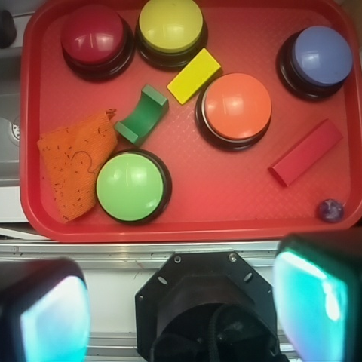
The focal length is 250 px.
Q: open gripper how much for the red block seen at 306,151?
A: 0.031 m
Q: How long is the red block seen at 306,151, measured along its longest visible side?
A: 0.095 m
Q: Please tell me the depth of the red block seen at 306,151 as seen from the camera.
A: 0.282 m
